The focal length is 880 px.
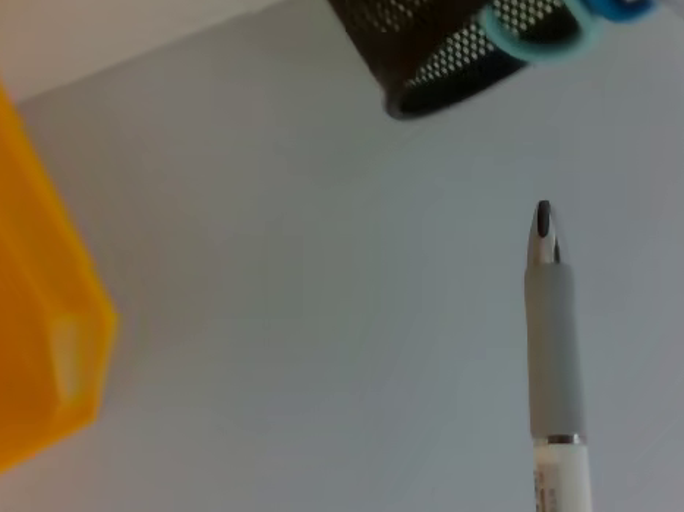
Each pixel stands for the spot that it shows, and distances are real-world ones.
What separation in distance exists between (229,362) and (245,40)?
142 millimetres

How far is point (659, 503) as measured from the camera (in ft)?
1.24

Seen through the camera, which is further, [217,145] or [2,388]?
[217,145]

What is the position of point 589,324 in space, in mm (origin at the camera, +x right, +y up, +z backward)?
(111, -31, -395)

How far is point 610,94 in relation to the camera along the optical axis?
438 millimetres

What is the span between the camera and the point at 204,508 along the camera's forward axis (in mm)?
326

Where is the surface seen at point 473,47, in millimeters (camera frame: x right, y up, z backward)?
(36, 57, -244)

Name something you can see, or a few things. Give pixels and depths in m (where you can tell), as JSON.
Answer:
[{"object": "pen", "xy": [558, 423]}, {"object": "holder", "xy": [462, 12], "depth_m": 0.174}]

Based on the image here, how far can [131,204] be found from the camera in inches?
13.98

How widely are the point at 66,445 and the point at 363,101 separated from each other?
19.2 cm

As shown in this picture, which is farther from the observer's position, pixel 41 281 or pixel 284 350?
pixel 284 350

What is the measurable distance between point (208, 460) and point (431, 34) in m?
0.21

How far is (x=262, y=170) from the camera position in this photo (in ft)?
1.23

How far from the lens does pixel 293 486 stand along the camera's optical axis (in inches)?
13.26

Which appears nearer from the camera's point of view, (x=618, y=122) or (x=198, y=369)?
(x=198, y=369)

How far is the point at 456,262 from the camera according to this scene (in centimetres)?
38.6

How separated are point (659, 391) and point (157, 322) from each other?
22.2 cm

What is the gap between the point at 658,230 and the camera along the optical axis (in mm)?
422
